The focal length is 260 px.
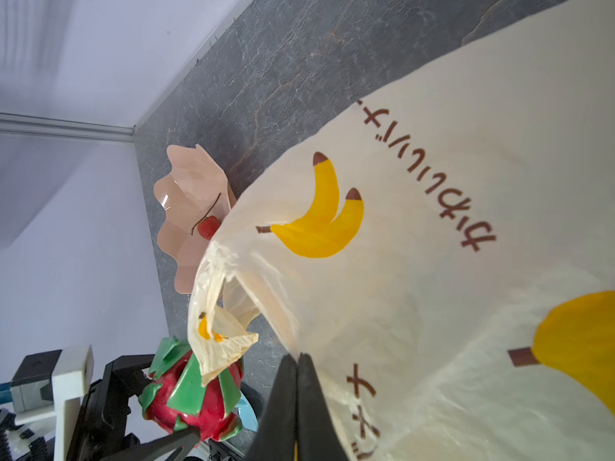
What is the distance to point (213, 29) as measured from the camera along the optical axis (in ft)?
1.355

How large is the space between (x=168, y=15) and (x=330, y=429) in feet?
1.739

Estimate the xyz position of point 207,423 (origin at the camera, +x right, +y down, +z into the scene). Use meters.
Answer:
(-0.093, 0.167, 0.240)

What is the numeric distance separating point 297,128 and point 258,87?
3.74 inches

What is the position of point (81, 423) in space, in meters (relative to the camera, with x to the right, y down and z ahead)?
(-0.214, 0.170, 0.238)

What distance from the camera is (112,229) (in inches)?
26.25

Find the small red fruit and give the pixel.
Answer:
(208,228)

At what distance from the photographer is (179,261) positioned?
48.3cm

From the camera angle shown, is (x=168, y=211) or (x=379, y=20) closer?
(x=379, y=20)

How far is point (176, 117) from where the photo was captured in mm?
511

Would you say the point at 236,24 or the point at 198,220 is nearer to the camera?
the point at 236,24

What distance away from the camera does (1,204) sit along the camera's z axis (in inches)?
20.42

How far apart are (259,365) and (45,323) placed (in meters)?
0.517

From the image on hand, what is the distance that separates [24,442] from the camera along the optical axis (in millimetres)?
213

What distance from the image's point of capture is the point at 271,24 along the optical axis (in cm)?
32.9

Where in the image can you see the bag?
(441, 279)

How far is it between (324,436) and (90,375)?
10.45 inches

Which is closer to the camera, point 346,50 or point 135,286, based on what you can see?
point 346,50

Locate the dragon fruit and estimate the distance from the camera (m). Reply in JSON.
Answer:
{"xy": [196, 398], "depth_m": 0.220}

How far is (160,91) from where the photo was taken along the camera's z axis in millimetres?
554

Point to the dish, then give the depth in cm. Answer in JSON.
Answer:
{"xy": [189, 191], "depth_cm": 47.4}
